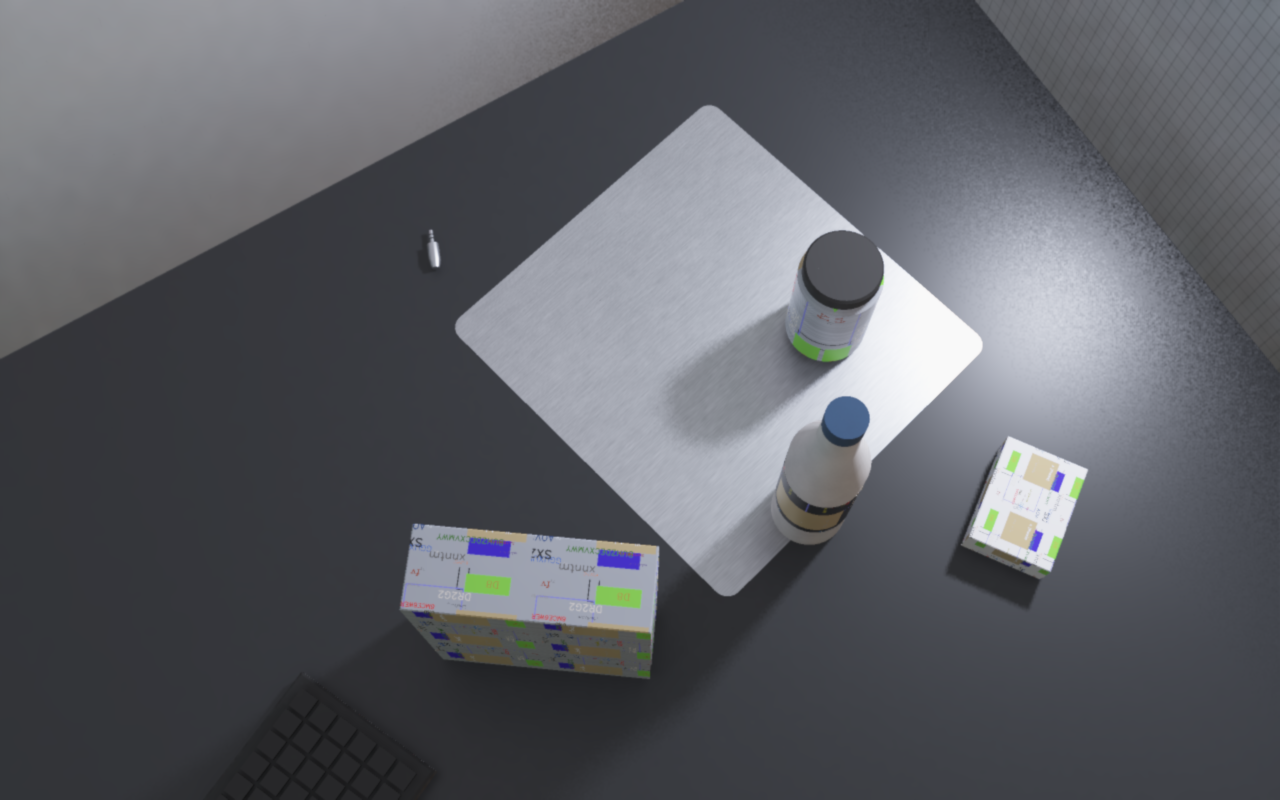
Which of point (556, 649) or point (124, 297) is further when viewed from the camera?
point (124, 297)

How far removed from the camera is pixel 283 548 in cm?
111.4

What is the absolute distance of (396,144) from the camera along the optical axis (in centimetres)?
169.0

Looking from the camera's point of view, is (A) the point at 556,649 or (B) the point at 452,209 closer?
(A) the point at 556,649

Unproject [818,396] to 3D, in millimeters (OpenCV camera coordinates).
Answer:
(149, -3, 1155)

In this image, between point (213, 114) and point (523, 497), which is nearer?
point (523, 497)

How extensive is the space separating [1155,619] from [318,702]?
2.149ft

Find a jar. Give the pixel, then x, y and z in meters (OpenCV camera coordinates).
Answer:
[834, 295], at (0.147, -0.079, 1.052)

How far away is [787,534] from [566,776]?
0.255m

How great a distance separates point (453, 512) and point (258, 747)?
0.232 m

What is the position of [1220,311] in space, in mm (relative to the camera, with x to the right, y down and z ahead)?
(493, -75, 1180)

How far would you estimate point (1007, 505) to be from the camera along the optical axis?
3.588ft

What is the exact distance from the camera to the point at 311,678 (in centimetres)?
107.0

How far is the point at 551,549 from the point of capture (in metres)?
0.903

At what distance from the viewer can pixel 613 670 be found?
105.4 cm

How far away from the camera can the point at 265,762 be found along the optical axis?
1042 millimetres

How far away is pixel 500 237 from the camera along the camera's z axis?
47.44 inches

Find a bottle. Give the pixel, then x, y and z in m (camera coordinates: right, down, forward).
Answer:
(823, 473), at (0.127, 0.051, 0.962)

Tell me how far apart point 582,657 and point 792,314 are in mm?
328
